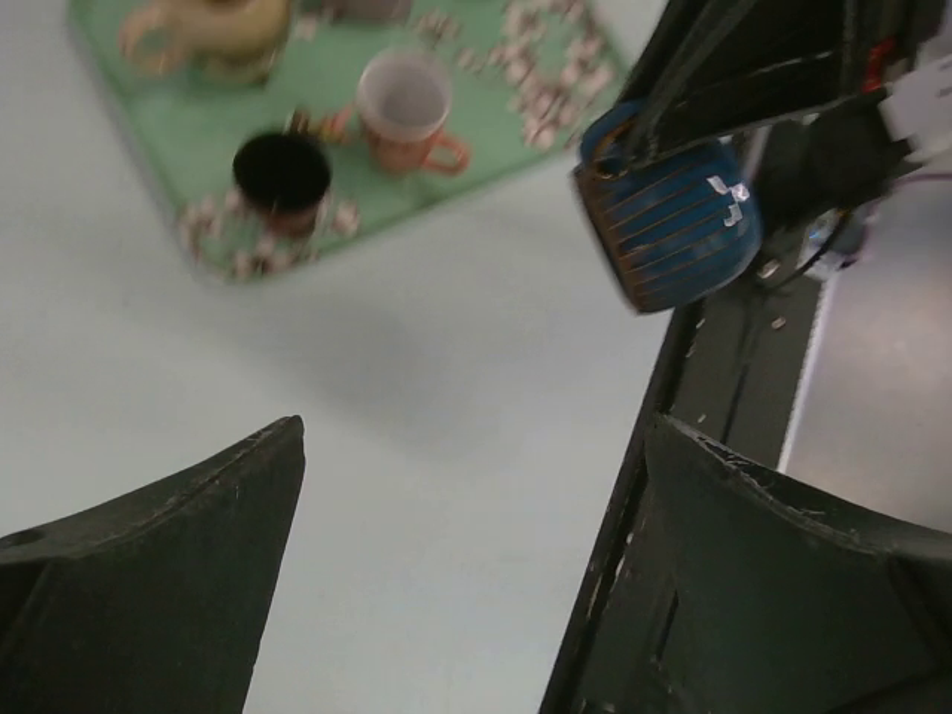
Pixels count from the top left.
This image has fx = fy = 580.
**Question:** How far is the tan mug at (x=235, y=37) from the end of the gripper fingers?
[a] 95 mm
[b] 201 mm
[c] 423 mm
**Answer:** c

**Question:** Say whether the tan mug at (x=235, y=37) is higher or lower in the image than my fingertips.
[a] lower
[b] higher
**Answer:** b

